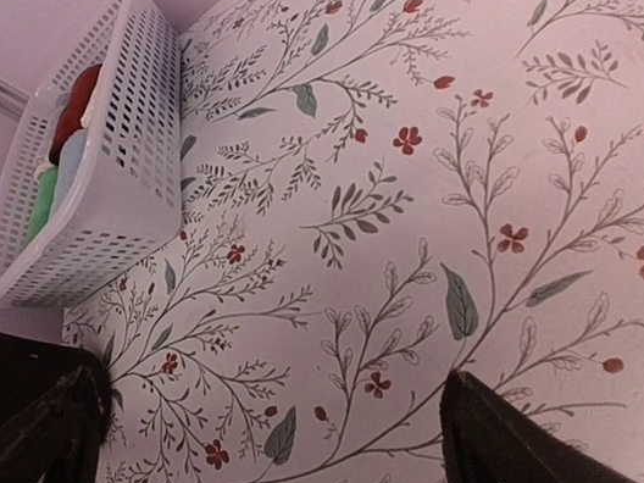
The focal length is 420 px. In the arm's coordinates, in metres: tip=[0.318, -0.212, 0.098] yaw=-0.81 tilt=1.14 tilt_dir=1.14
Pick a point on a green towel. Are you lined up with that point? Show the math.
Green towel: at (48, 179)
Spot straight below the gripper: (406, 401)
Offset right in the picture ≈ -0.321 m
Offset up in the picture ≈ 0.211 m
Picture right, in the arm's axes = (cos(yaw), sin(yaw)) = (cos(-0.81), sin(-0.81)) = (0.689, -0.724)
Picture up, in the arm's axes = (-sin(yaw), cos(yaw)) = (0.724, 0.689)
Move = offset right · picture right + offset up · picture up = -0.321 · (0.689, -0.724) + 0.211 · (0.724, 0.689) = (-0.068, 0.378) m
Goal = tip + move = (0.318, -0.212) + (-0.068, 0.378) = (0.250, 0.166) m
Distance to move = √((-0.068)² + 0.378²) = 0.384 m
Lined up (within 0.02 m)? 0.384 ≥ 0.02, so no
